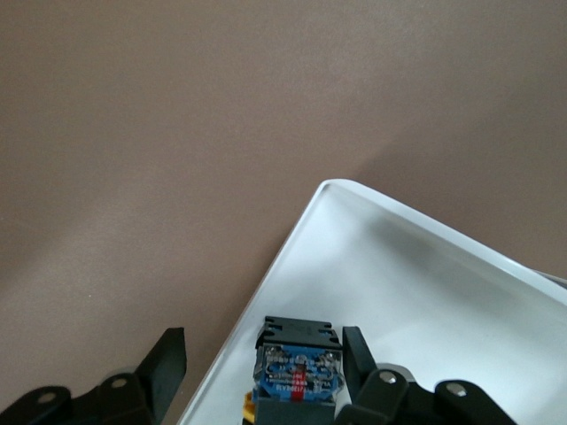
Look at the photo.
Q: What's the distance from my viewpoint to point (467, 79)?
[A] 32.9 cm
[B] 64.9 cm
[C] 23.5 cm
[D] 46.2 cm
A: [C]
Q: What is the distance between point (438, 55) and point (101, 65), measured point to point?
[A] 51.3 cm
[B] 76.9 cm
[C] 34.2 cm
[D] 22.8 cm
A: [D]
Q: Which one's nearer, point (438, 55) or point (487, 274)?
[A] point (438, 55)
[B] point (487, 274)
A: [B]
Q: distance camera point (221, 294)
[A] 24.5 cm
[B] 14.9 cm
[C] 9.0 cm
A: [A]
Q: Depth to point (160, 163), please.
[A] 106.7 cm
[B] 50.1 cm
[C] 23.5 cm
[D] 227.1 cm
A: [C]
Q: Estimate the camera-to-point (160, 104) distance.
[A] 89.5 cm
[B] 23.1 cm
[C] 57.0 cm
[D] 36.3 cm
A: [B]
